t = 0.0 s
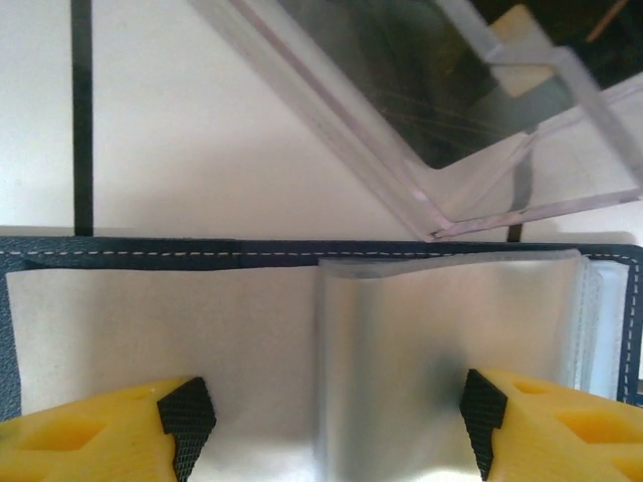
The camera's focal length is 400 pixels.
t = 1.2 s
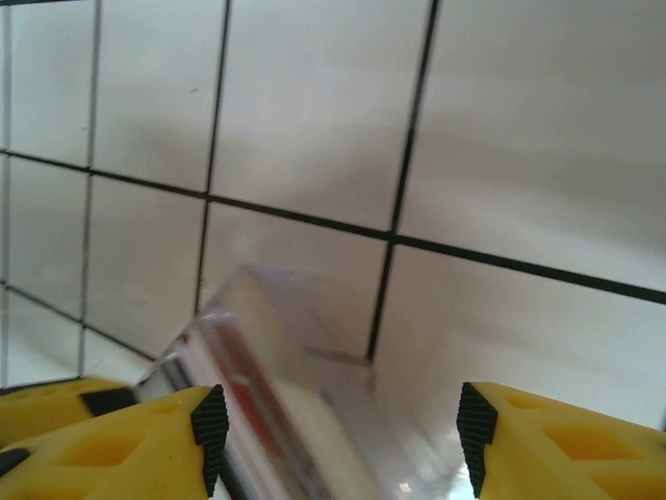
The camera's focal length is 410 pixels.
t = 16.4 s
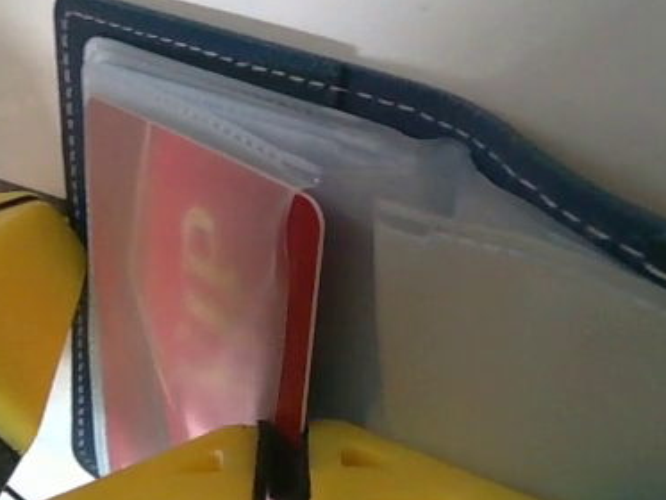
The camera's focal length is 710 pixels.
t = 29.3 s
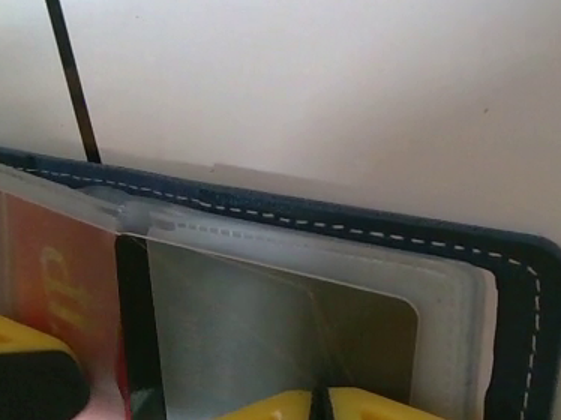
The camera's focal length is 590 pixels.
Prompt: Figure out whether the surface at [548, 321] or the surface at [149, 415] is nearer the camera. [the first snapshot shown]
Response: surface at [149, 415]

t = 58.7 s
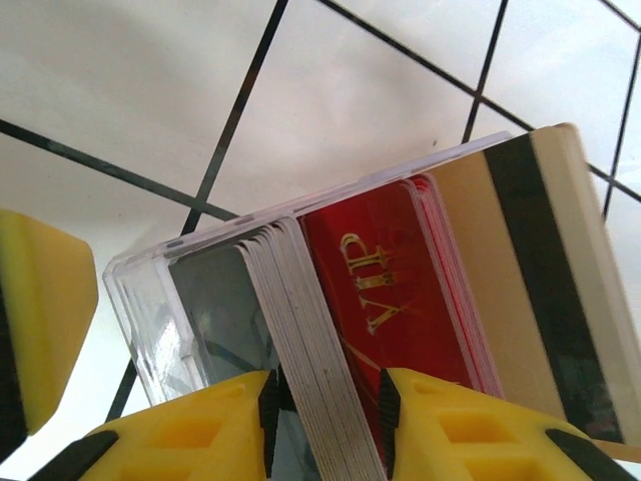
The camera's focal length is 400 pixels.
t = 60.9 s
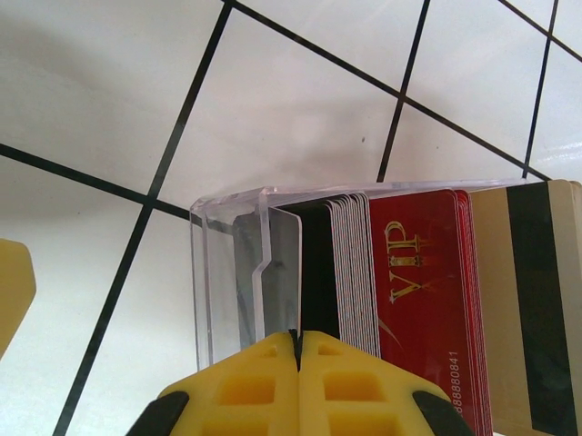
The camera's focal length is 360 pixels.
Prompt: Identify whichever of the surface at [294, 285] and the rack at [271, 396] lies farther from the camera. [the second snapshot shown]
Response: surface at [294, 285]

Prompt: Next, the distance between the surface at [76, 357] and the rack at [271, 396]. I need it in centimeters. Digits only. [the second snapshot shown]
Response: 21.4

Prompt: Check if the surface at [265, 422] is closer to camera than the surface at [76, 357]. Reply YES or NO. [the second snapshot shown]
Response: YES.

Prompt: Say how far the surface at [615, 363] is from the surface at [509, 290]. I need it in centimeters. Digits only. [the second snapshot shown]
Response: 3.9

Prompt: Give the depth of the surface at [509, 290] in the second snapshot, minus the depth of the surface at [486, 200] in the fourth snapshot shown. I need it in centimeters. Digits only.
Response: 6.6

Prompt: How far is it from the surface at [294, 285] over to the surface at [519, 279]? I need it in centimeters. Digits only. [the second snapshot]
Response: 9.4

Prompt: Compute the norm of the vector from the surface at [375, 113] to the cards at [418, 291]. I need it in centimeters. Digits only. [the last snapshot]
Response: 10.4

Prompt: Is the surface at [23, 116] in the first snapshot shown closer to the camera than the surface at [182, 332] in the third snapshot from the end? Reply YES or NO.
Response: YES.

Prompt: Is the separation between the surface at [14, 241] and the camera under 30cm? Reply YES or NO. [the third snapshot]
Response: YES.

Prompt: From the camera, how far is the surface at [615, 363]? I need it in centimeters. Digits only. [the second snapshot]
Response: 13.1

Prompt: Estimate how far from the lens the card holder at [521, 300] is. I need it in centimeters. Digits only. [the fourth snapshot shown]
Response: 7.7

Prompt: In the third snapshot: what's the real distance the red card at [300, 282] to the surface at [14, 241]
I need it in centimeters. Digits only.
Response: 6.0

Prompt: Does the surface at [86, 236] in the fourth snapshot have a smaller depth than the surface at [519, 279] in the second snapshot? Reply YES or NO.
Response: YES.

